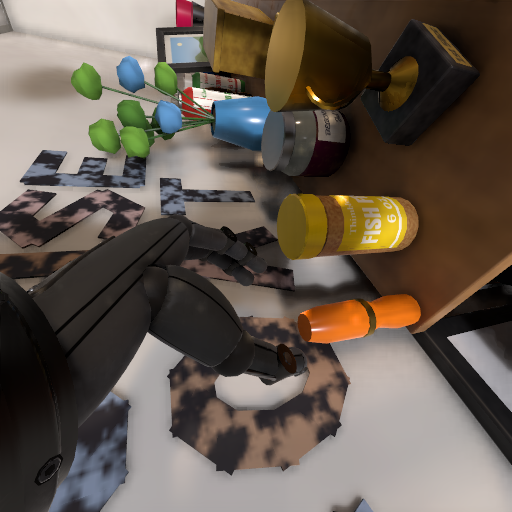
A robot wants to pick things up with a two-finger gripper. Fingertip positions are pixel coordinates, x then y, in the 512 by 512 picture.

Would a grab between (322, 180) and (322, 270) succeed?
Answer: Yes

